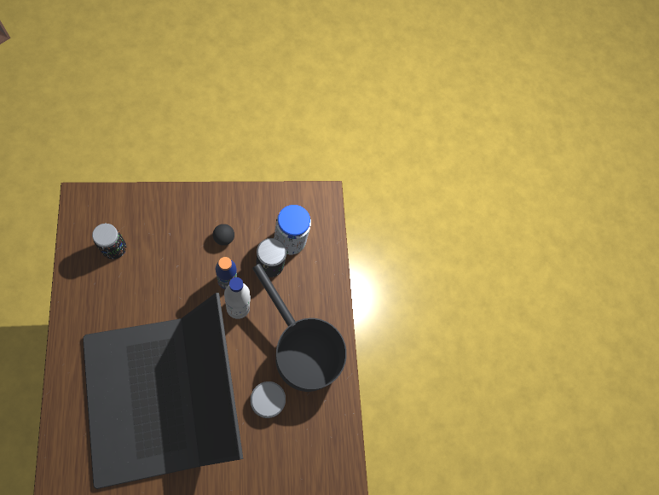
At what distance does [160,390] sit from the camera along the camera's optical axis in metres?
1.370

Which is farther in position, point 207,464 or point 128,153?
point 128,153

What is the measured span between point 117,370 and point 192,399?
194mm

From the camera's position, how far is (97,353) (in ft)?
4.524

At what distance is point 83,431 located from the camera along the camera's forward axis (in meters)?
1.331

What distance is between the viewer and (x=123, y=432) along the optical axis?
133.0 centimetres

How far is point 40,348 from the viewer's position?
84.23 inches

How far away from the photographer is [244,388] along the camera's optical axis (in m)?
1.409

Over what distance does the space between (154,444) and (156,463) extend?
0.143 feet

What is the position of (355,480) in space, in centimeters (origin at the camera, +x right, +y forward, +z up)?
(6.2, 137.3, -56.3)

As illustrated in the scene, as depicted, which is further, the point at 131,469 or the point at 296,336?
the point at 296,336

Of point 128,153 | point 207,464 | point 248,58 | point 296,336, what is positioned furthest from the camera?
point 248,58

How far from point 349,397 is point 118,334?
1.949ft

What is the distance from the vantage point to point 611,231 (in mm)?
2631

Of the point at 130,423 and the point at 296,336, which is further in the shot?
the point at 296,336

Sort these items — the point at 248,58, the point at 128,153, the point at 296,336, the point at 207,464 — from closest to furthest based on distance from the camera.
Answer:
the point at 207,464, the point at 296,336, the point at 128,153, the point at 248,58

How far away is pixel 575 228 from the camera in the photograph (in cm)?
261.1

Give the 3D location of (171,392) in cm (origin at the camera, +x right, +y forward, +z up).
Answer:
(-38.0, 137.3, -34.8)

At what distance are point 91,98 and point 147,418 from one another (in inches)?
66.19

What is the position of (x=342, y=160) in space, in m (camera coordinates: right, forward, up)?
(0.058, 2.566, 0.394)

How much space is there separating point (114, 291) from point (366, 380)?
114.6cm

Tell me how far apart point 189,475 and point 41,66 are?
202.1 centimetres

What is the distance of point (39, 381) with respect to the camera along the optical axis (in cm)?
210.3
